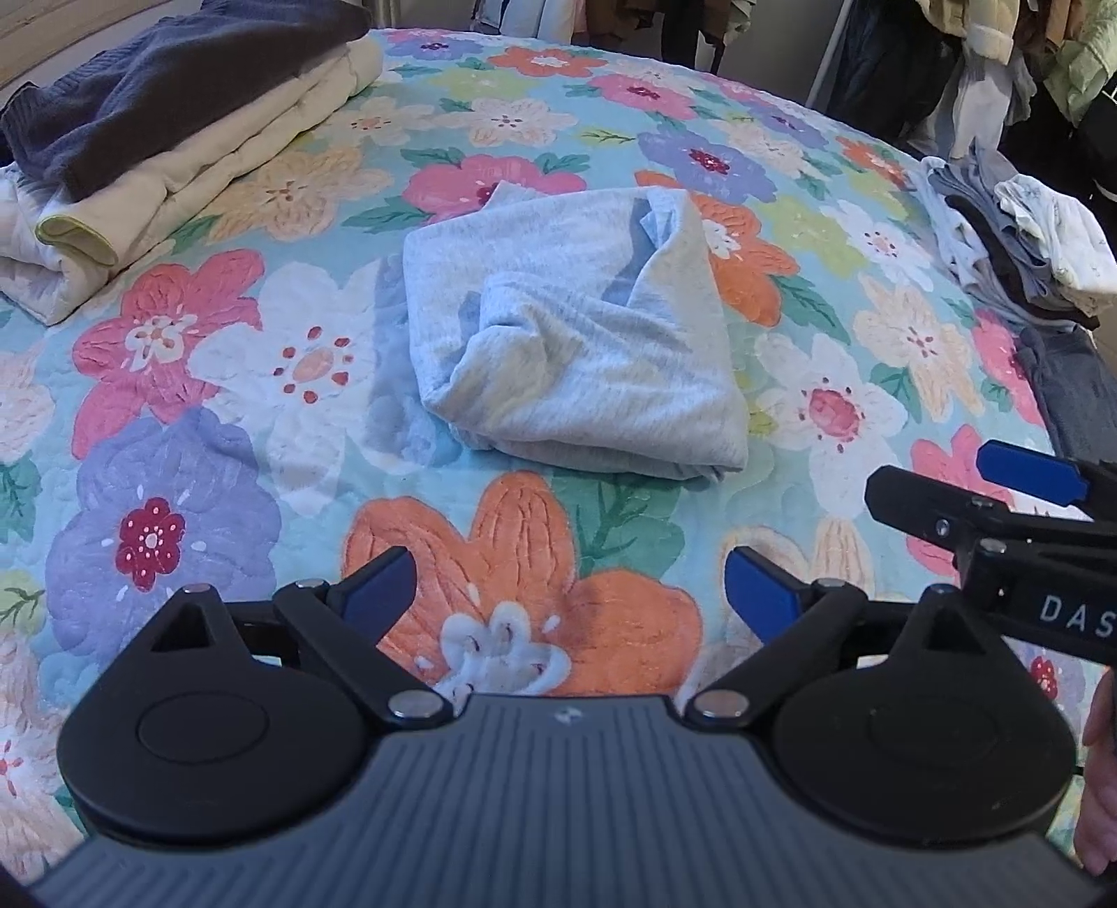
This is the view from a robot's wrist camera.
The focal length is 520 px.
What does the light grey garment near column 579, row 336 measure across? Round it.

approximately 18 centimetres

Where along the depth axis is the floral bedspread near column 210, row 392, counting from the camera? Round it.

approximately 25 centimetres

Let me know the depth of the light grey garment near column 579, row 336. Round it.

approximately 25 centimetres

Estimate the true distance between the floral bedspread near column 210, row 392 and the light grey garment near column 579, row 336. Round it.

approximately 21 centimetres

